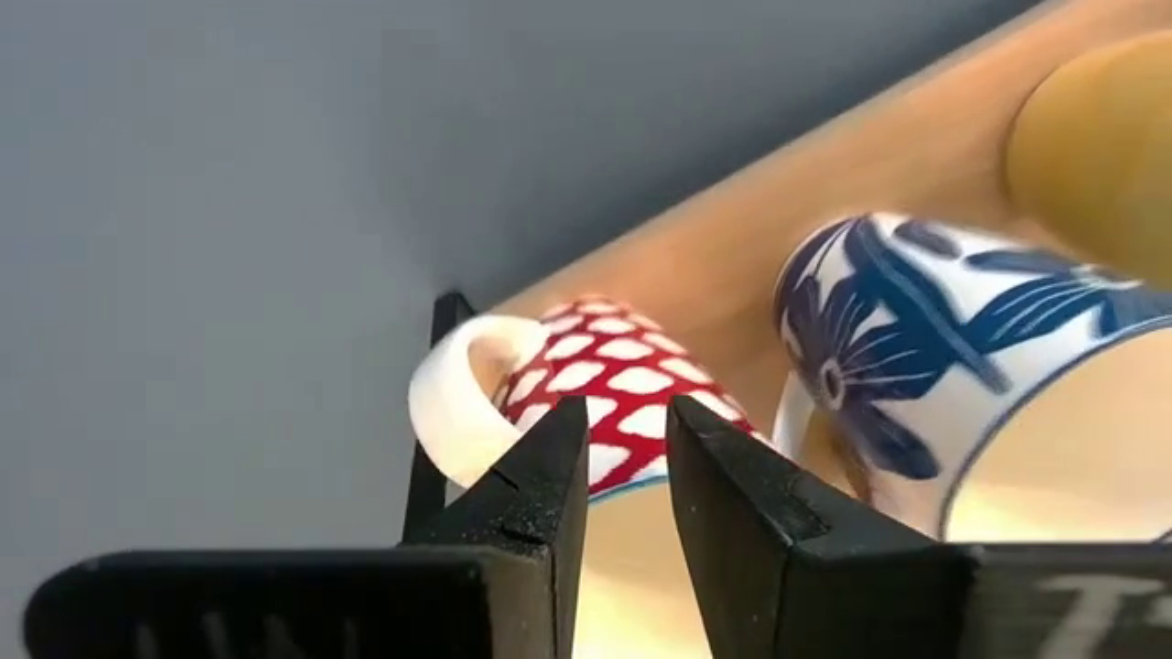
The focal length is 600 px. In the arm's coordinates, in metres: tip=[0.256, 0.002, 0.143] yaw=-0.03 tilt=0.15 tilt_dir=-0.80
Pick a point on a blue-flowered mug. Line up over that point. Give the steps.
Blue-flowered mug: pixel (916, 348)
Going straight down, the gripper lands at: (567, 207)
Offset right in the picture ≈ 0.080 m
Offset up in the picture ≈ -0.008 m
Picture right, in the arm's axes = (cos(yaw), sin(yaw)) = (cos(-0.03), sin(-0.03)) = (1.000, -0.030)
Picture up, in the arm's axes = (-sin(yaw), cos(yaw)) = (0.030, 1.000)
Move = offset right × picture right + offset up × picture up = 0.080 × (1.000, -0.030) + (-0.008) × (0.030, 1.000) = (0.080, -0.010) m
Goal = tip + move = (0.256, 0.002) + (0.080, -0.010) = (0.336, -0.008) m
Distance to move = √(0.080² + (-0.010)²) = 0.081 m
Lined up already (within 0.02 m)? 0.081 ≥ 0.02, so no
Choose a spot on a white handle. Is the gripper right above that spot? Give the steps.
White handle: pixel (449, 392)
Going straight down, the gripper lands at: (567, 207)
Offset right in the picture ≈ -0.039 m
Offset up in the picture ≈ -0.012 m
Picture right, in the arm's axes = (cos(yaw), sin(yaw)) = (cos(-0.03), sin(-0.03)) = (1.000, -0.030)
Picture up, in the arm's axes = (-sin(yaw), cos(yaw)) = (0.030, 1.000)
Move = offset right × picture right + offset up × picture up = -0.039 × (1.000, -0.030) + (-0.012) × (0.030, 1.000) = (-0.039, -0.011) m
Goal = tip + move = (0.256, 0.002) + (-0.039, -0.011) = (0.217, -0.009) m
Distance to move = √((-0.039)² + (-0.011)²) = 0.041 m
Lined up (within 0.02 m)? 0.041 ≥ 0.02, so no
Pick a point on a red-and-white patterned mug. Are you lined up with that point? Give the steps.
Red-and-white patterned mug: pixel (614, 387)
Going straight down, the gripper lands at: (567, 207)
Offset right in the picture ≈ 0.003 m
Offset up in the picture ≈ -0.018 m
Picture right, in the arm's axes = (cos(yaw), sin(yaw)) = (cos(-0.03), sin(-0.03)) = (1.000, -0.030)
Picture up, in the arm's axes = (-sin(yaw), cos(yaw)) = (0.030, 1.000)
Move = offset right × picture right + offset up × picture up = 0.003 × (1.000, -0.030) + (-0.018) × (0.030, 1.000) = (0.002, -0.018) m
Goal = tip + move = (0.256, 0.002) + (0.002, -0.018) = (0.258, -0.016) m
Distance to move = √(0.002² + (-0.018)²) = 0.018 m
Lined up (within 0.02 m)? 0.018 < 0.02, so yes
